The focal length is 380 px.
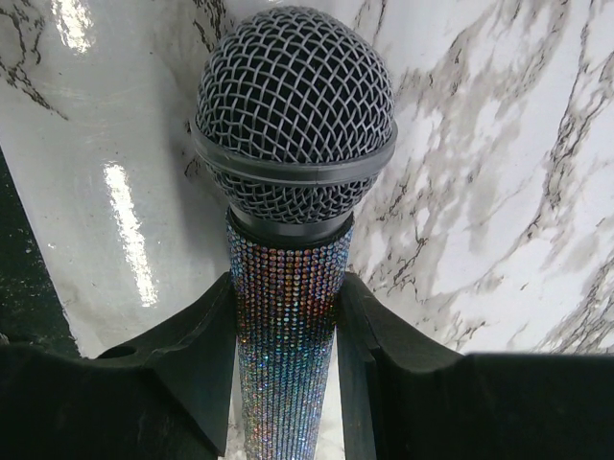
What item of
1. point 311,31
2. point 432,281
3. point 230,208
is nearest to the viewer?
point 311,31

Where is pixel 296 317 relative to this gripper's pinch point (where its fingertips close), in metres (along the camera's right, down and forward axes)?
(0.002, 0.007, -0.033)

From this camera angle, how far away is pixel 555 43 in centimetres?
14.3

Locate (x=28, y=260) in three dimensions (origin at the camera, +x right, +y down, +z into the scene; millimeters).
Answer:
(-103, 9, 136)

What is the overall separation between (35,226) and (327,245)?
0.103m

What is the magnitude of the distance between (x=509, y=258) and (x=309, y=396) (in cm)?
13.6

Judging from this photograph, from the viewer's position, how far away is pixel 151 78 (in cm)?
11.3

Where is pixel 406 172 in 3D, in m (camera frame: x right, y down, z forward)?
(0.040, -0.026, 0.156)

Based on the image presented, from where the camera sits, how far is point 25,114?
0.110 m

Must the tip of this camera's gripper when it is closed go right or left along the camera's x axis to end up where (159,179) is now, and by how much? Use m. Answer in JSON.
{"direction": "left", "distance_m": 0.046}

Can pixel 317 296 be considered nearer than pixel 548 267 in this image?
Yes

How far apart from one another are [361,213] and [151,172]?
84 mm

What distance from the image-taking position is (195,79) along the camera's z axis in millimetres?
117

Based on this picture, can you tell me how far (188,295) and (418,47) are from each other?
5.21 inches

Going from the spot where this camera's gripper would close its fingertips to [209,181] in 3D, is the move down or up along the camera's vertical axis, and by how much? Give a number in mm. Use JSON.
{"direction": "up", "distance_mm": 38}

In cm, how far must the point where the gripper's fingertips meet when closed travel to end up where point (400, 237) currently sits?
5.8

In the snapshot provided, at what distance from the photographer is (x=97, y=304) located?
0.498 ft

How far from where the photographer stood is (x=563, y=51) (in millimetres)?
145

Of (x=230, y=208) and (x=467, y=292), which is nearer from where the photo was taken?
(x=230, y=208)

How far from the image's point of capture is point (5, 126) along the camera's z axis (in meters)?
0.110

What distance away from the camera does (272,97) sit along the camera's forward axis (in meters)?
0.080

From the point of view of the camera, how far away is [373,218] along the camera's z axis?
165 millimetres

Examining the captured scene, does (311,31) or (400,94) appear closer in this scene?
(311,31)

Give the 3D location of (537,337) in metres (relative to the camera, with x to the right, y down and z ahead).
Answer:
(0.161, 0.073, 0.262)

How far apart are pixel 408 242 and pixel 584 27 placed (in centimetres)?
10.8

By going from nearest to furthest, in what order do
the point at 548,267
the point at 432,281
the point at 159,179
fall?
the point at 159,179 < the point at 432,281 < the point at 548,267

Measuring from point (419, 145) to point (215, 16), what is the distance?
8.8cm
